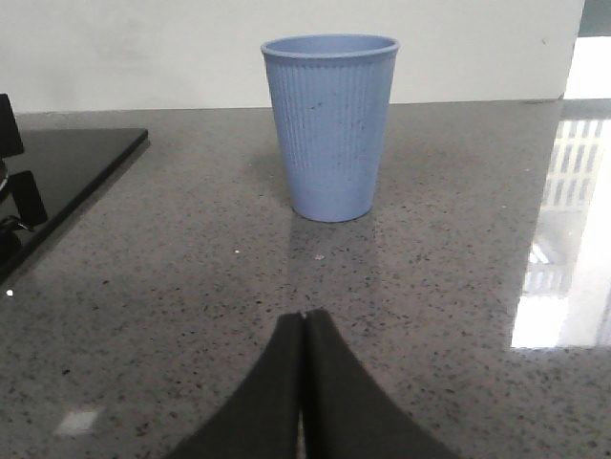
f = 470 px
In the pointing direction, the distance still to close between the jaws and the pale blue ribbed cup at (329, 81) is 16.2 centimeters.
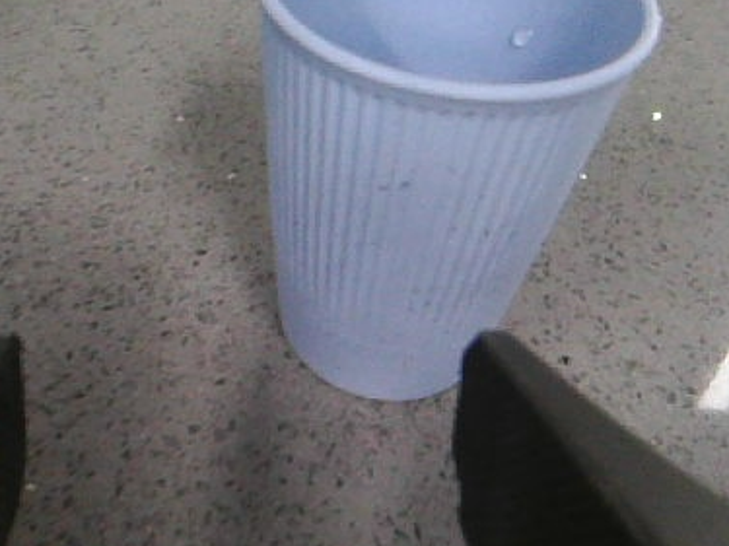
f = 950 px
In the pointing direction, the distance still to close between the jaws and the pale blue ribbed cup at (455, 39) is 13.3 centimeters.
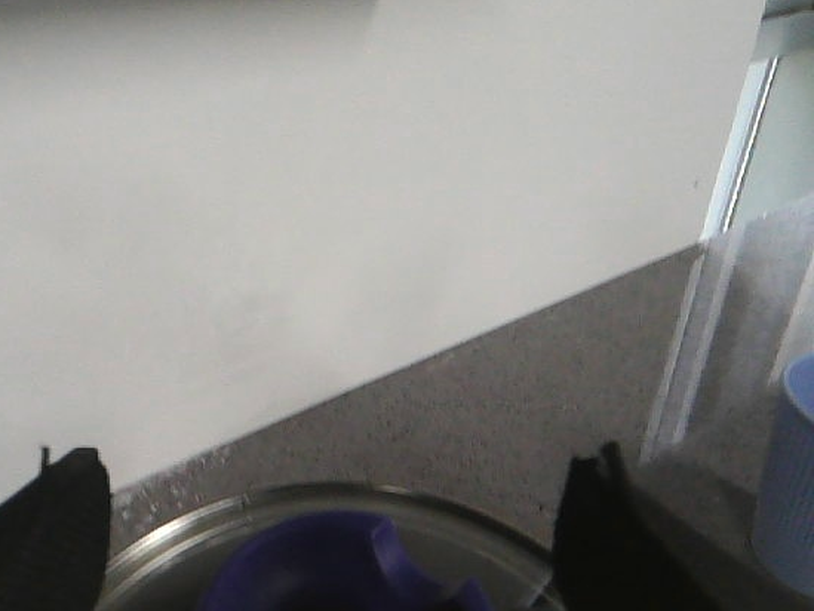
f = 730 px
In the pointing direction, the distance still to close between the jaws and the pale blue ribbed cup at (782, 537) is 22.8 centimeters.
